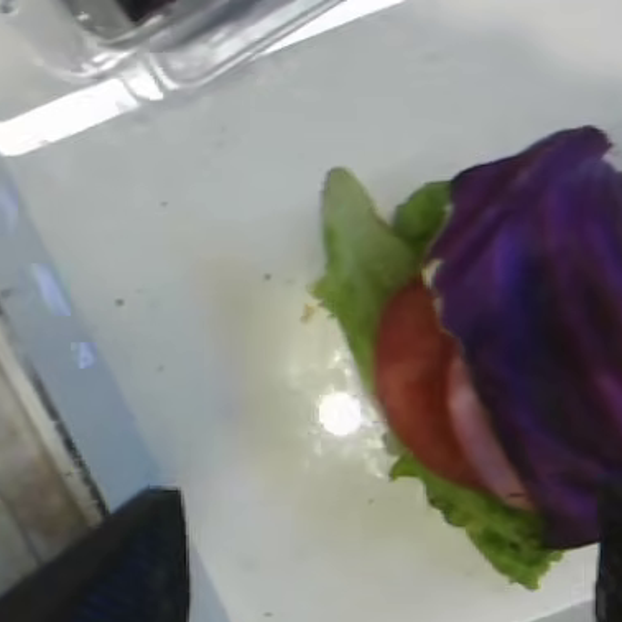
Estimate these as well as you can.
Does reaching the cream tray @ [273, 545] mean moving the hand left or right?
left

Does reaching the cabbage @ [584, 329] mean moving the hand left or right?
right

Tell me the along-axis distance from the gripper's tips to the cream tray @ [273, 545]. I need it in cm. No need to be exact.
10 cm

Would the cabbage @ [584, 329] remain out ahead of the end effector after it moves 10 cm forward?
no

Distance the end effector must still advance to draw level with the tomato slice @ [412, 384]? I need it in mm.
79 mm

